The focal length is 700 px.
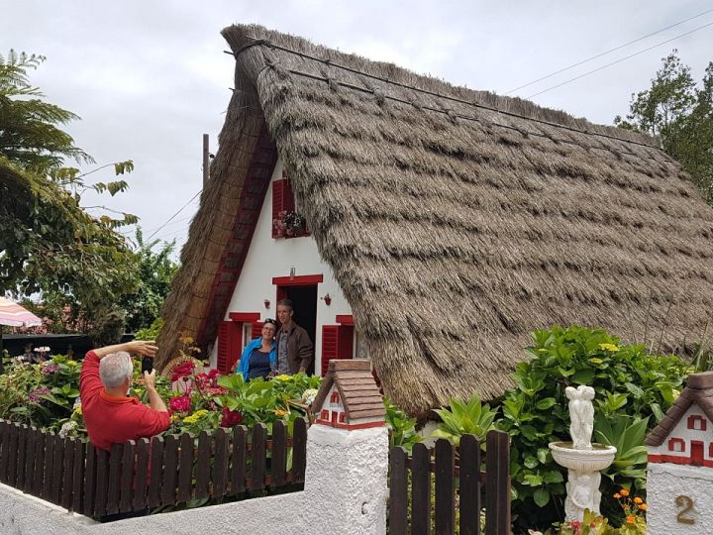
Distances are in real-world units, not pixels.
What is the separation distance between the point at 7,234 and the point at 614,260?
428 inches

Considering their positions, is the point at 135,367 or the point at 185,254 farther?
the point at 185,254

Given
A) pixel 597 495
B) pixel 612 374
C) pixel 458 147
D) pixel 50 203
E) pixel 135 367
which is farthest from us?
pixel 50 203

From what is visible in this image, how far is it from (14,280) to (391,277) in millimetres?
9850

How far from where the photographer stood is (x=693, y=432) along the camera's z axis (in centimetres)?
303

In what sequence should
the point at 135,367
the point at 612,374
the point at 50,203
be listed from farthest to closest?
the point at 50,203 → the point at 135,367 → the point at 612,374

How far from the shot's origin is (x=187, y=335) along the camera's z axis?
11.0 meters

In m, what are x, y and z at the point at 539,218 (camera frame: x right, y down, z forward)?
(2.67, -0.72, 10.31)

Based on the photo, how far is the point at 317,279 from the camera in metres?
9.12

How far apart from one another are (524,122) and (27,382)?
31.4 ft

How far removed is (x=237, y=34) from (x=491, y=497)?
25.4 feet

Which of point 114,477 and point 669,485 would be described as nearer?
point 669,485

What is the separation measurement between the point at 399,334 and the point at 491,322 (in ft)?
4.99

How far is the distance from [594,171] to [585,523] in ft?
33.2

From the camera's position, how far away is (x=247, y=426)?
5.10 metres

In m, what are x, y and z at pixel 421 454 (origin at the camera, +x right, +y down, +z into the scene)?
(0.35, 1.02, 3.82)

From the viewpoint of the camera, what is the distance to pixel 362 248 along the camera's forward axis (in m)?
7.32

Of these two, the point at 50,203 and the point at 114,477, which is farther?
the point at 50,203

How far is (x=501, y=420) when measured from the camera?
18.8ft

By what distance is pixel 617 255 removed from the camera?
1090cm

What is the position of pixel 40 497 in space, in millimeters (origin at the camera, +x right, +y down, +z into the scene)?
(-2394, 1742, 5252)

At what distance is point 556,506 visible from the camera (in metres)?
5.39

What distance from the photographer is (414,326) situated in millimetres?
6933
